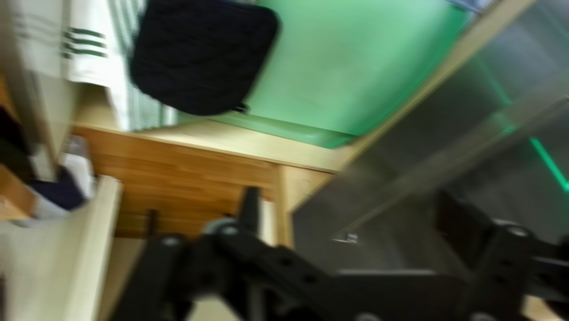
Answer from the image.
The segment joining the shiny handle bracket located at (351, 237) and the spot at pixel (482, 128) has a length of 208 millimeters.
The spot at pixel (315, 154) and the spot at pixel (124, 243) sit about 2269 millimeters from each other.
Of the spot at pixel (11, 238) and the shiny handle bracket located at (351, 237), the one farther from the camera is the spot at pixel (11, 238).
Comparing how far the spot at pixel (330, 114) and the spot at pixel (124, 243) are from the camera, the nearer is the spot at pixel (330, 114).
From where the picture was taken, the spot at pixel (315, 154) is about 678 millimeters away.
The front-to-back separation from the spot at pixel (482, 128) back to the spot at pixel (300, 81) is 268 millimeters.
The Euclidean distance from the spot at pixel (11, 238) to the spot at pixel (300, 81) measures 1589 millimeters.
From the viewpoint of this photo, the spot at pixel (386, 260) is 348 millimeters away.
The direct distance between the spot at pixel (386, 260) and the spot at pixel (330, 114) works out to 309 millimeters.
